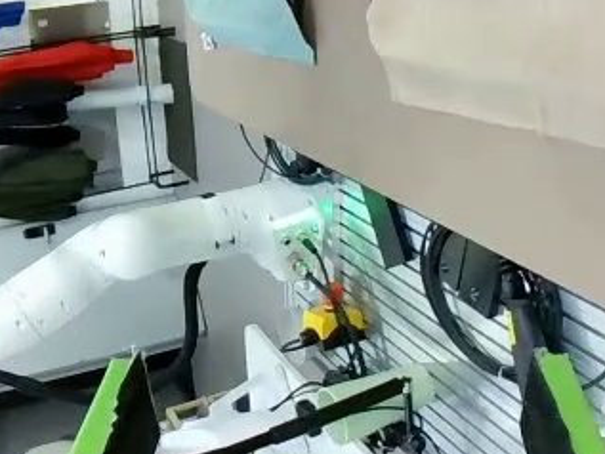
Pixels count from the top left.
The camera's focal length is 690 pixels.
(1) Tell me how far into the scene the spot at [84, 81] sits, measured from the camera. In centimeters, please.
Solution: 401
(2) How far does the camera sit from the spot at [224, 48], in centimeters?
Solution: 107
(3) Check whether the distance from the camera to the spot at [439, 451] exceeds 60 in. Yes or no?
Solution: No.
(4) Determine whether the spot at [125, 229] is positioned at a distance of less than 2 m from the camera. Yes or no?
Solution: Yes.
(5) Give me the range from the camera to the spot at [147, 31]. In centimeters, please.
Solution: 424
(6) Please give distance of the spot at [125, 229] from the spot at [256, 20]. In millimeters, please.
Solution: 381
